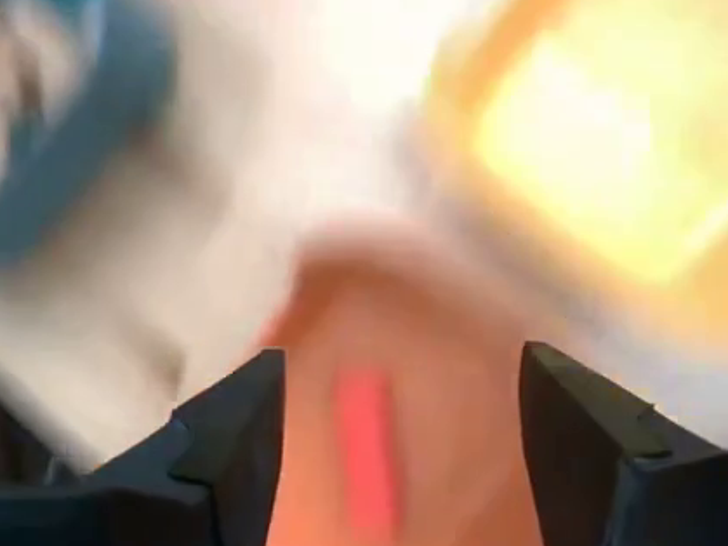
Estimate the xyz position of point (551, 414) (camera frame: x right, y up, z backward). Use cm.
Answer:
(2.9, -2.2, -8.9)

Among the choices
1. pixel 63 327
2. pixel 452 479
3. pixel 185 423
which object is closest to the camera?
pixel 185 423

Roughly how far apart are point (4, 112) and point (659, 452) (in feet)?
1.056

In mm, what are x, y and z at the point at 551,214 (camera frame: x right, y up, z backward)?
(81, 25, -253)

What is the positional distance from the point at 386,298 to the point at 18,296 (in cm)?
22.2

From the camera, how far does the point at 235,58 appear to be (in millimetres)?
280

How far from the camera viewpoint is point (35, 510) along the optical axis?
3.3cm

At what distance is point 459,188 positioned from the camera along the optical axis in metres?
0.263

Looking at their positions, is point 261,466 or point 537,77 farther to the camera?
point 537,77

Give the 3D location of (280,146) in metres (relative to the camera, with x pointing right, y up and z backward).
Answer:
(-0.042, 0.063, -0.279)

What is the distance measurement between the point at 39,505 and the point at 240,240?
0.260 m

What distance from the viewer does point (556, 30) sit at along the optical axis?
248mm

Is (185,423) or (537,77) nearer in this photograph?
(185,423)

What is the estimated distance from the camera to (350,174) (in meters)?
0.272

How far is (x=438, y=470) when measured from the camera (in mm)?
273

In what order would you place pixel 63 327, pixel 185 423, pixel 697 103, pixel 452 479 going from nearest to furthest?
pixel 185 423 < pixel 697 103 < pixel 452 479 < pixel 63 327

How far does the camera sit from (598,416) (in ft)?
0.244

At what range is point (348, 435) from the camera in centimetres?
28.0

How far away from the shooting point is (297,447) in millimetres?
290

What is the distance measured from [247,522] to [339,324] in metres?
0.208

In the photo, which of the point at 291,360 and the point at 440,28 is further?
the point at 291,360

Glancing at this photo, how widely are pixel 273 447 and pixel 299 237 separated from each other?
0.200 m

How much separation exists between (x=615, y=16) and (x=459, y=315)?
14.3cm
